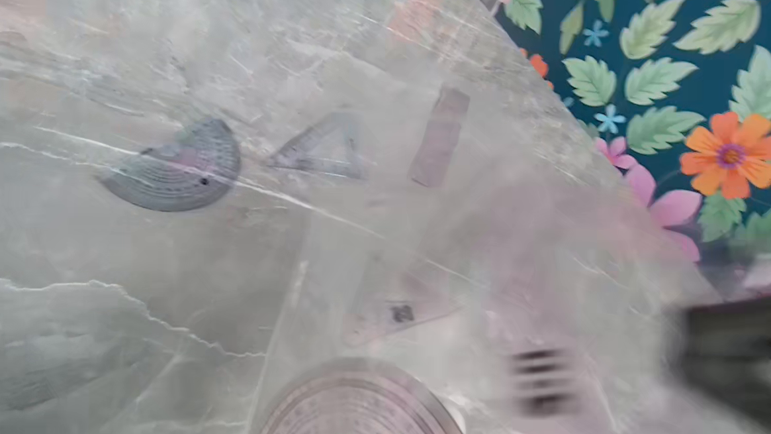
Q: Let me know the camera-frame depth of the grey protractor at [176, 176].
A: The depth is 294 millimetres.
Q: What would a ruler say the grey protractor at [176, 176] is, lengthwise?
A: I'd say 85 millimetres.
